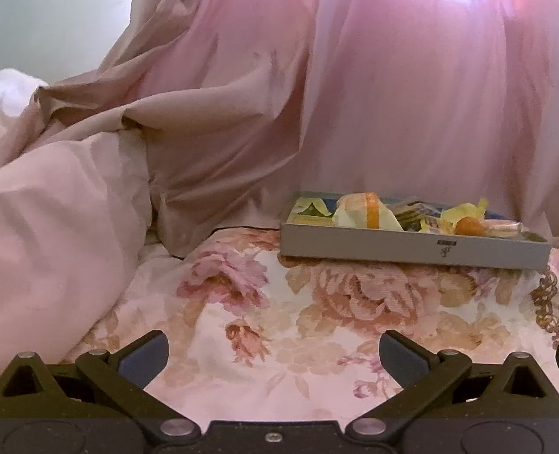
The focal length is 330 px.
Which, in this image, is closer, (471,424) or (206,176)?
(471,424)

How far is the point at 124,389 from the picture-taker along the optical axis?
67 millimetres

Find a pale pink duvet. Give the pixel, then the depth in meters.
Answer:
(21, 251), 0.175 meters

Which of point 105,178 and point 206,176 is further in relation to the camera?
point 206,176

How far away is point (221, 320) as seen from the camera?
30.6 centimetres

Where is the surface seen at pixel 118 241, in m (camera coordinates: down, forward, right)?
(0.012, 0.301, -0.162)

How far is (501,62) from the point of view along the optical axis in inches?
21.39

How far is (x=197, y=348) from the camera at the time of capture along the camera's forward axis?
27.8 centimetres

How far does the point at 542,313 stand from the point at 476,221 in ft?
0.57

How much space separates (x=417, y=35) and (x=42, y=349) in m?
0.74

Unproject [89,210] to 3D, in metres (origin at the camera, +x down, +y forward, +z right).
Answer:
(-0.017, 0.254, -0.168)

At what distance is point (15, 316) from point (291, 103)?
474 mm

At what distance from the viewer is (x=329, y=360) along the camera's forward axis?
0.931ft

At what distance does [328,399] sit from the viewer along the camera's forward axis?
238 mm

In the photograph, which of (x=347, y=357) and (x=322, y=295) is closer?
(x=347, y=357)

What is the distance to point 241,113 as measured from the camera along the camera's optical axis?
1.422 ft

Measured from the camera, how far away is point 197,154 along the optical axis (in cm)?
46.2

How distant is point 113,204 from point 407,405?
316 millimetres
